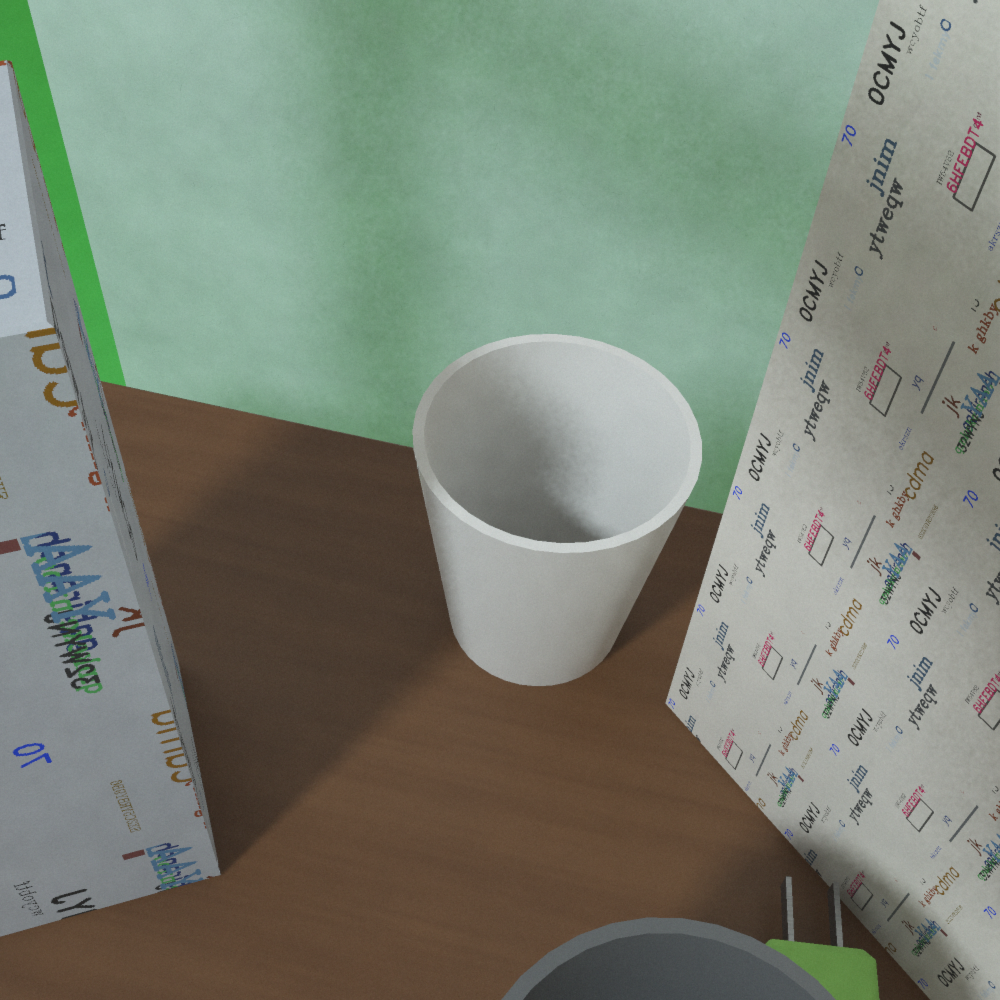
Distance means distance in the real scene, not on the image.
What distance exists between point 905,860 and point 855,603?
0.246ft

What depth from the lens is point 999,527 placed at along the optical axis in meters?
0.24

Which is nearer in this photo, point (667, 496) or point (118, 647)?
point (118, 647)

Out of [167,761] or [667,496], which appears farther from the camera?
[667,496]

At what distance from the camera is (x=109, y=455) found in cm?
26.0

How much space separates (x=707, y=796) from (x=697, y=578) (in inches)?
3.02

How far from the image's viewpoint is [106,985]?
32.8 centimetres

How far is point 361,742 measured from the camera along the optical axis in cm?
37.4

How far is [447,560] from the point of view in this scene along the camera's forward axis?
0.35 m

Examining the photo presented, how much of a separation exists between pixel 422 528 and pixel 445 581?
0.06 m

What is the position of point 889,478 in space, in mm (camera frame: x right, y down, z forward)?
(78, -4, 257)

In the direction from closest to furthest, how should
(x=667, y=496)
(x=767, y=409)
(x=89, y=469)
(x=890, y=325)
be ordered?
(x=89, y=469), (x=890, y=325), (x=767, y=409), (x=667, y=496)

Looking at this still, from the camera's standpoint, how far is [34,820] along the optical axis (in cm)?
29.4

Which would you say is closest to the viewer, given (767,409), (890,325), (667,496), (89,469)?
(89,469)

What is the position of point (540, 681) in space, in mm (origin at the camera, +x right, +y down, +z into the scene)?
(12, 55, 386)

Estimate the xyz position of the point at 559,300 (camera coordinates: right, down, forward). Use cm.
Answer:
(3.9, -13.0, 83.4)

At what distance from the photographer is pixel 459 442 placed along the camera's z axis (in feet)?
1.21

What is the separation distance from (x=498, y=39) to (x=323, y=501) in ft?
1.23

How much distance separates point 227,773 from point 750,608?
15.6cm

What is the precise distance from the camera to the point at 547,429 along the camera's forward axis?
0.38m

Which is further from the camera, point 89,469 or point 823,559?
point 823,559

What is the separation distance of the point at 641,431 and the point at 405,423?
0.61 meters

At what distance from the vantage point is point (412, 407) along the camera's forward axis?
94.7cm
